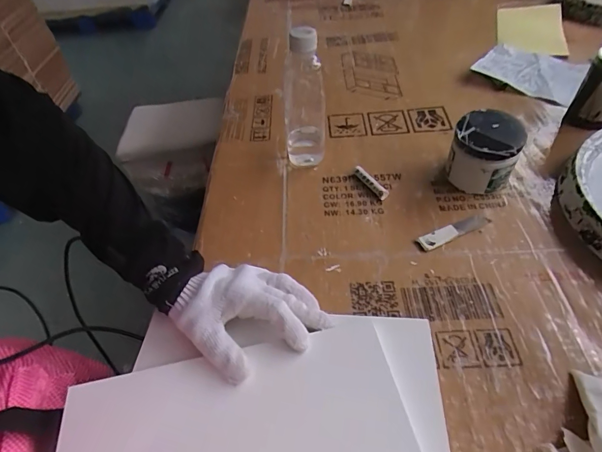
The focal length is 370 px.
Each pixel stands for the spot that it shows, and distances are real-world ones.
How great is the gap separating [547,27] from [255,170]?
0.68 meters

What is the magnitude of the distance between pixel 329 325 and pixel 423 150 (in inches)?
11.58

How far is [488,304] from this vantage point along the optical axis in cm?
39.7

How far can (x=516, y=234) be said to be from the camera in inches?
17.58

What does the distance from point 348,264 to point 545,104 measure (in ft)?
1.40

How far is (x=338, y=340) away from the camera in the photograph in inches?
14.06

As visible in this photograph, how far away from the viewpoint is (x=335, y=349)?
35.3 centimetres

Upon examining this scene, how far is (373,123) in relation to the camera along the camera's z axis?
583 millimetres

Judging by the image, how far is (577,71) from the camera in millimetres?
607

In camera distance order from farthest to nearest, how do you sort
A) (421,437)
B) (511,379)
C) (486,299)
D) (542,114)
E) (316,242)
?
(542,114) > (316,242) > (486,299) > (511,379) > (421,437)

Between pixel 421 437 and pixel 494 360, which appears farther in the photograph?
pixel 494 360

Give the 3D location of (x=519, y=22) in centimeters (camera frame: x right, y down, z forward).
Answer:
(42.6, -39.7, 72.9)

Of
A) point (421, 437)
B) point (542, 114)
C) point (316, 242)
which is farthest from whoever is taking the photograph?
point (542, 114)

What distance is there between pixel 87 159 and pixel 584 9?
88.2cm

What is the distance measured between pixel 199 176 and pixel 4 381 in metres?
0.64

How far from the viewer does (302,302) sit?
14.83 inches

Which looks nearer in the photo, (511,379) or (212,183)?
(511,379)

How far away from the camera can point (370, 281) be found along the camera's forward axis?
16.63 inches

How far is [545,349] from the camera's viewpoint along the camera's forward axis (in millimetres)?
363

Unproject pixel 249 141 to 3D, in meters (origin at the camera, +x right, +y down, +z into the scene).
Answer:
(-0.079, -0.130, 0.577)

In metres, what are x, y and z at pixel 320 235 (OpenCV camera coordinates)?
(0.025, 0.011, 0.472)

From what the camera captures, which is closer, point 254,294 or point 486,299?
point 254,294

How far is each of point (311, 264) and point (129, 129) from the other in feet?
2.56
